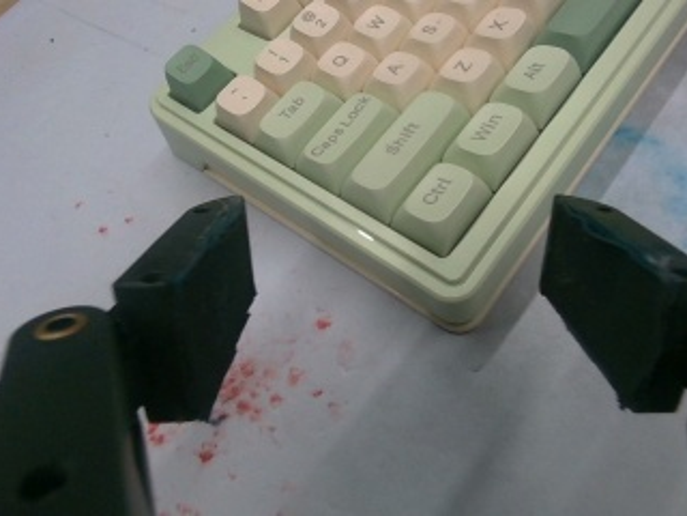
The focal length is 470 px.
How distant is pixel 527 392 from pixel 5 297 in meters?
0.200

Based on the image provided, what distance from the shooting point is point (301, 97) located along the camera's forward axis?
14.7 centimetres

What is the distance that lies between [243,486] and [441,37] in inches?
5.66

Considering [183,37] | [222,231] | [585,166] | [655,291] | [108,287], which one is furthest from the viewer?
[183,37]

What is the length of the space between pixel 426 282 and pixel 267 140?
68 millimetres

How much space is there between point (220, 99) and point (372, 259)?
2.92 inches

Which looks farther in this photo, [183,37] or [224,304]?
[183,37]

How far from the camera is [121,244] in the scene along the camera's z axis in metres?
0.190

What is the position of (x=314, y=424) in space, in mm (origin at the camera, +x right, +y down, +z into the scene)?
(-8, 47, 131)

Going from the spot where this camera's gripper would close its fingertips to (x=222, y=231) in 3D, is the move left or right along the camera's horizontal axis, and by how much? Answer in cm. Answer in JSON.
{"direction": "left", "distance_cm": 3.6}

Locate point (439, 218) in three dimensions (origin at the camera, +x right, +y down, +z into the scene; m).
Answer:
(0.024, -0.010, 0.115)

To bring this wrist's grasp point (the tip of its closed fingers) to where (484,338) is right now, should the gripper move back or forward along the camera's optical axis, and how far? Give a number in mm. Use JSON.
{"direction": "forward", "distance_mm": 20}

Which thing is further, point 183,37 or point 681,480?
point 183,37

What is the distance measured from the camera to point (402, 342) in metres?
0.134

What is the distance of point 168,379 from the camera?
0.080 m

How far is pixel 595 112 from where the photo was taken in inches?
4.92

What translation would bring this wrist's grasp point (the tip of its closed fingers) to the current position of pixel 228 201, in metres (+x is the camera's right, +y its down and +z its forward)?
(-0.037, -0.008, -0.001)

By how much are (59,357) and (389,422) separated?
83mm

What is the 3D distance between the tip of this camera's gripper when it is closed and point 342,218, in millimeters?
29

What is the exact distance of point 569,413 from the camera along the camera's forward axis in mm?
111

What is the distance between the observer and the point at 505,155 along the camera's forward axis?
12.1 cm

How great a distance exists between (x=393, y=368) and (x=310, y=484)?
0.038m

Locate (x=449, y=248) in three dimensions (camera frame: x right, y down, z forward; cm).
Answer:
(2.8, -0.2, 11.9)

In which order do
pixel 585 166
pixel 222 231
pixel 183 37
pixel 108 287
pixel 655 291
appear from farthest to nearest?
pixel 183 37
pixel 108 287
pixel 585 166
pixel 222 231
pixel 655 291

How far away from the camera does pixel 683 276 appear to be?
0.071 m

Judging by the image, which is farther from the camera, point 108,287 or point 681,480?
point 108,287

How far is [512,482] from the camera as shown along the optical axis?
0.109 meters
